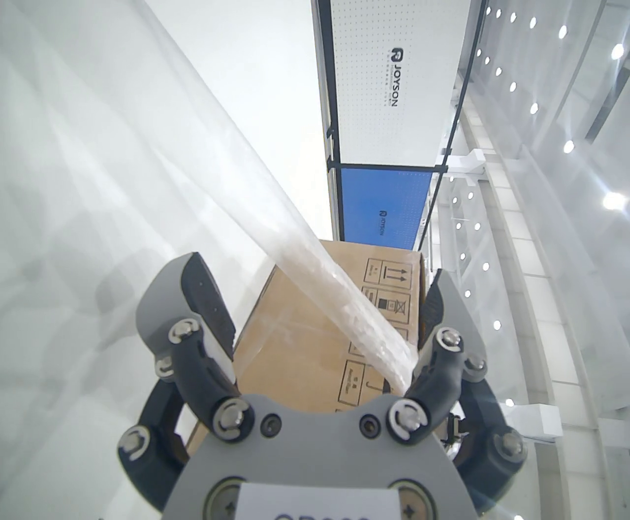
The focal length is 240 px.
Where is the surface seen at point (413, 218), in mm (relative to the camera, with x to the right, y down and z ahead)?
(1062, -476, 2672)

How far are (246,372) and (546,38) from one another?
7.529 m

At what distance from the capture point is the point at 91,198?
0.098 meters

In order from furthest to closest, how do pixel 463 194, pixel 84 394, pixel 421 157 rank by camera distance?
1. pixel 463 194
2. pixel 421 157
3. pixel 84 394

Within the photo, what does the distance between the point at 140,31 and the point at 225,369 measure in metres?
0.157

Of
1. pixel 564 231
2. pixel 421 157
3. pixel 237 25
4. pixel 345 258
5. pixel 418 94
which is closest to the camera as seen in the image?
pixel 237 25

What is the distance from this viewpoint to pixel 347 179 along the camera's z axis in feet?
8.333

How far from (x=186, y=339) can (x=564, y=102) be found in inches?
265.33

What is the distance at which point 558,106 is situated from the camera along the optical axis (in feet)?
13.211

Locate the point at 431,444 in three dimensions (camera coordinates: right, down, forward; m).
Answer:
(0.027, 0.044, 0.054)

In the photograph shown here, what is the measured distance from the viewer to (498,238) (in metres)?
5.327

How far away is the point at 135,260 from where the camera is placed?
0.401ft

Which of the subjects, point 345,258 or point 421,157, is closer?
point 345,258

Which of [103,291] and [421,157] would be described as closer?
[103,291]

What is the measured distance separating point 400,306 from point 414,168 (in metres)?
2.394

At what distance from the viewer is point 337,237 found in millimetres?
3225

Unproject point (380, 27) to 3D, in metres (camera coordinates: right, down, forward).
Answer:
(0.416, -1.642, 1.553)

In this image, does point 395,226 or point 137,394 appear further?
point 395,226

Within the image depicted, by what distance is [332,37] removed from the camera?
1.657 meters

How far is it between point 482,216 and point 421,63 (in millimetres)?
5210

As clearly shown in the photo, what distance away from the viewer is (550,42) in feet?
12.907

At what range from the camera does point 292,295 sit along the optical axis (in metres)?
0.245

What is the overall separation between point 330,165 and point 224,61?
8.115 ft
